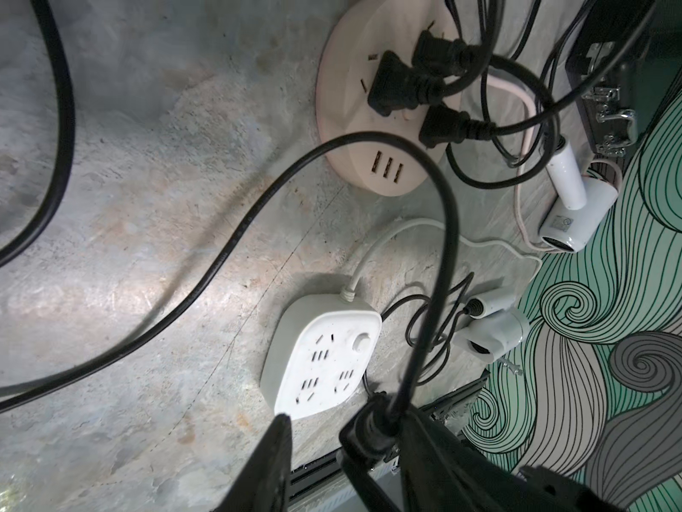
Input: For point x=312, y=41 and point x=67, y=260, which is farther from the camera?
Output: point x=312, y=41
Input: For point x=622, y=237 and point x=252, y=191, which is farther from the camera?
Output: point x=622, y=237
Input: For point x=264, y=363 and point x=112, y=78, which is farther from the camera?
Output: point x=264, y=363
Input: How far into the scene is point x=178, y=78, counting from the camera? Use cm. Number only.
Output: 13.2
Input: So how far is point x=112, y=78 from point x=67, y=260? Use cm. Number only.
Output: 7.7
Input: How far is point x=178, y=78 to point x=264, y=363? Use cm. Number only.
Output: 18.1
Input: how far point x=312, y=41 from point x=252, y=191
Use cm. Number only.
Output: 8.5
